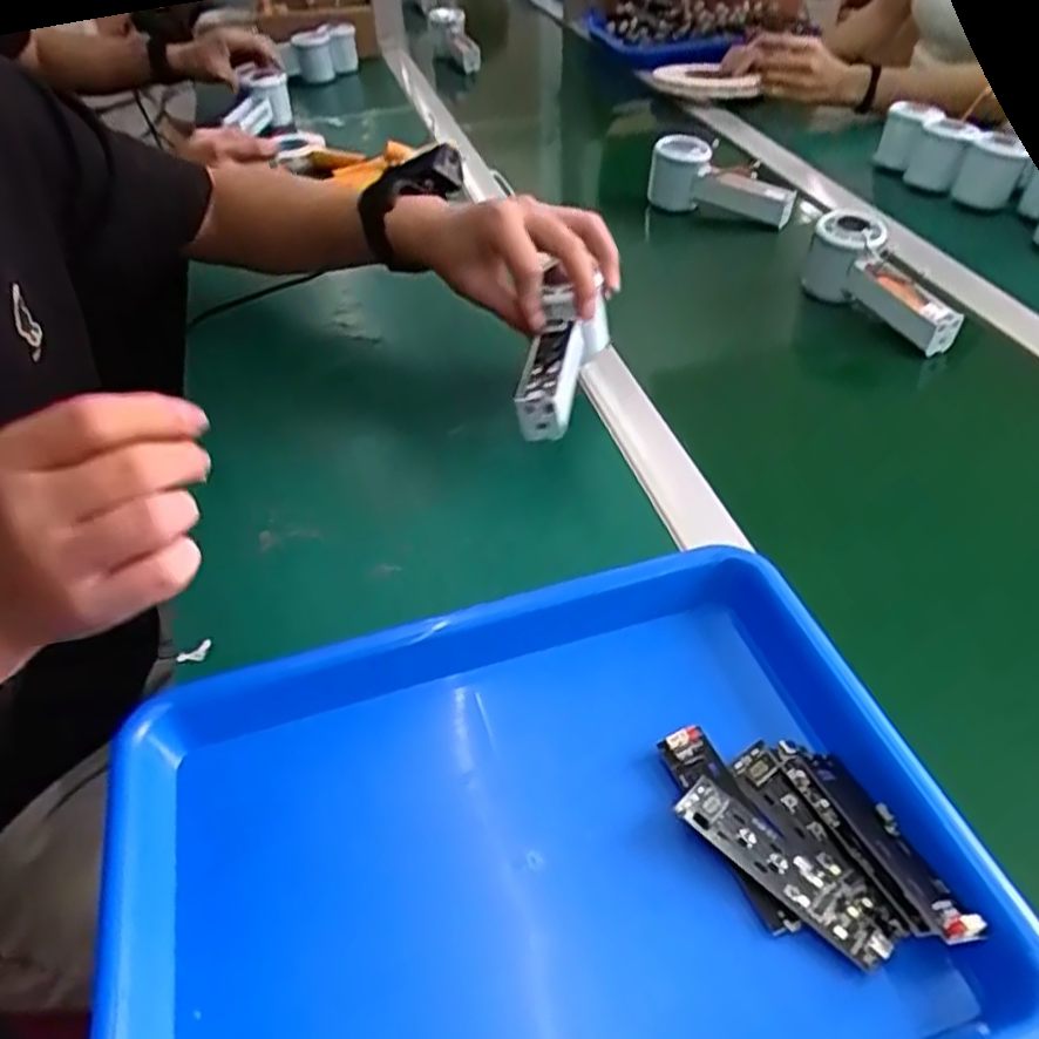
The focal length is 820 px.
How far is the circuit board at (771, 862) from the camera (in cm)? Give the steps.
Opposite edges: (691, 786), (892, 953)
Physical size: about 10.7 cm
Size in the image = sqrt((892 - 691)^2 + (953 - 786)^2) = 261 px
Distance = focal length * physical size / size in the image = 820 * 10.7 / 261 = 33.6 cm
